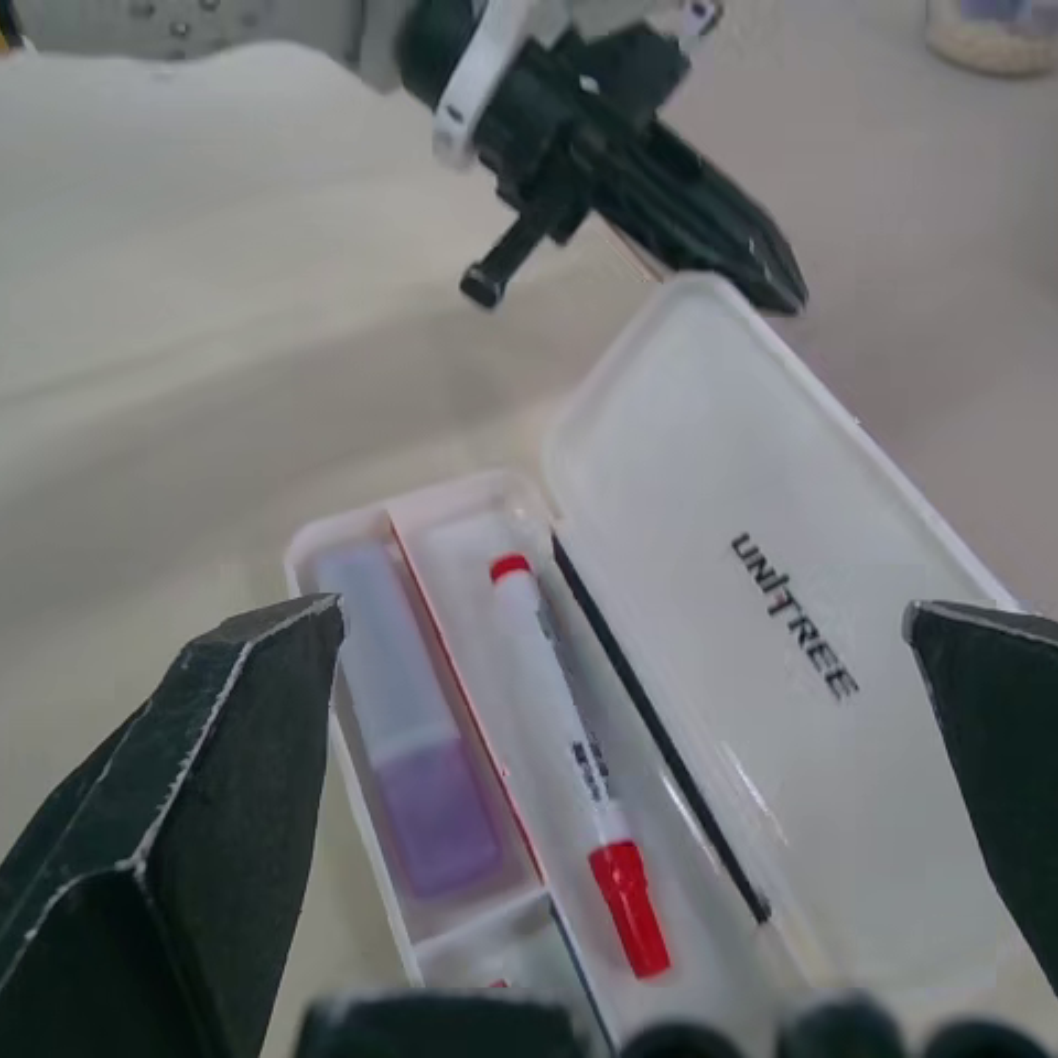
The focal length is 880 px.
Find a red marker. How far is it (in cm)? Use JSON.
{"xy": [613, 858], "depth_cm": 23.1}
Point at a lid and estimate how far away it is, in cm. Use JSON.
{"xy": [752, 545], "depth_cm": 24.4}
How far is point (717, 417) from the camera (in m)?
0.256
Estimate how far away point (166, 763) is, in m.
0.063
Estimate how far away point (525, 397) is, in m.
0.343
